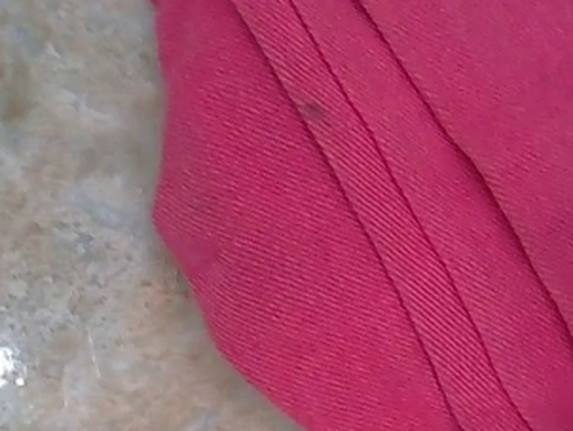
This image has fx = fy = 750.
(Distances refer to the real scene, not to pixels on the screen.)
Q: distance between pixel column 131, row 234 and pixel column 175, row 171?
From pixel column 131, row 234 to pixel column 175, row 171 it is 2.6 cm.
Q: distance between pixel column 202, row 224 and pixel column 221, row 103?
From pixel column 202, row 224 to pixel column 221, row 103 it is 2.9 cm.
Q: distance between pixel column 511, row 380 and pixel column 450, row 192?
From pixel column 511, row 380 to pixel column 450, row 192 it is 4.8 cm.
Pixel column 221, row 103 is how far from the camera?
The picture puts pixel column 221, row 103 at a depth of 18.2 cm.
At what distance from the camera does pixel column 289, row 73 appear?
Along the camera's viewing axis, pixel column 289, row 73 is 18.4 cm out.
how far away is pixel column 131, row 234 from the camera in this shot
The z-distance from the camera to pixel column 131, row 234 is 20.1 cm.
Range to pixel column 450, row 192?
The distance between the lens and pixel column 450, row 192 is 19.0 cm.
